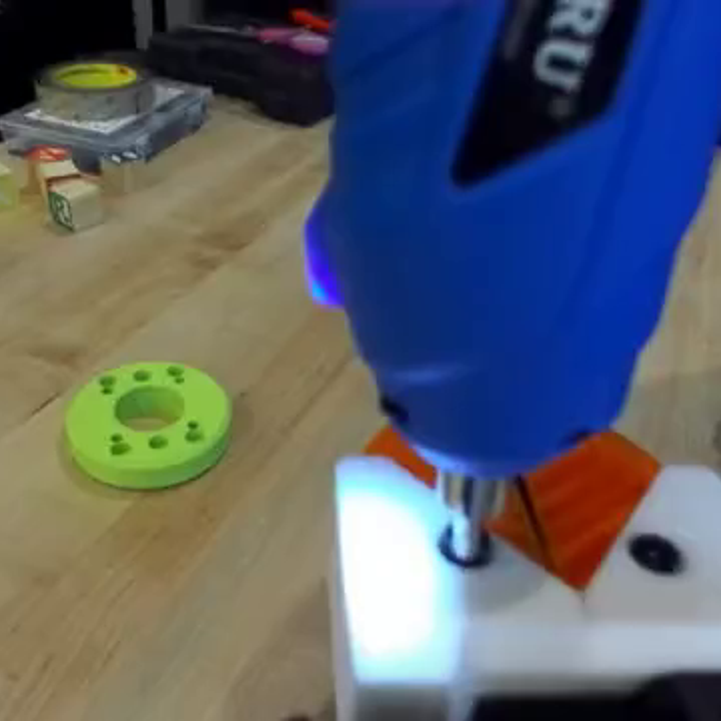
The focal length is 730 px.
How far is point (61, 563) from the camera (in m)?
0.338
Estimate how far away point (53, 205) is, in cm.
58.9
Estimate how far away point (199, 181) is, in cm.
67.9
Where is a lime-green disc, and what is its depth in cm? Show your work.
Pixel: (149, 413)
Edges: (67, 425), (229, 425)
Apparent span = 229 − 67 = 162 px
True span ≈ 8.5 cm
Depth = focal length × true span ÷ apparent span = 730 × 8.5 ÷ 162 = 38.3 cm
